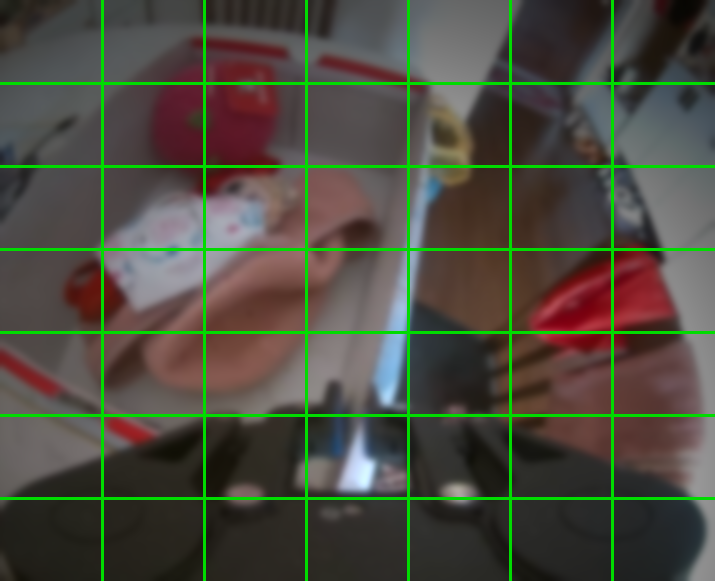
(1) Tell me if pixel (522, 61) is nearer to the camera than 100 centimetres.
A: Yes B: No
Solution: B
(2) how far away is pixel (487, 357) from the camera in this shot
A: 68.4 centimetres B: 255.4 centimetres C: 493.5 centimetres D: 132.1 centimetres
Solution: A
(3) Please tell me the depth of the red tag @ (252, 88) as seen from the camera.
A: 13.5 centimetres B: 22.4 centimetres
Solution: B
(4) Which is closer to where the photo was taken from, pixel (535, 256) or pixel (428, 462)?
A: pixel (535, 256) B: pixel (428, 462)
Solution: B
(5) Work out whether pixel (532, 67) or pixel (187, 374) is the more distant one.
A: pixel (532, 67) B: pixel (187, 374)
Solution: A
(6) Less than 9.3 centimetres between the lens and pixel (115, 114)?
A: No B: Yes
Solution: A
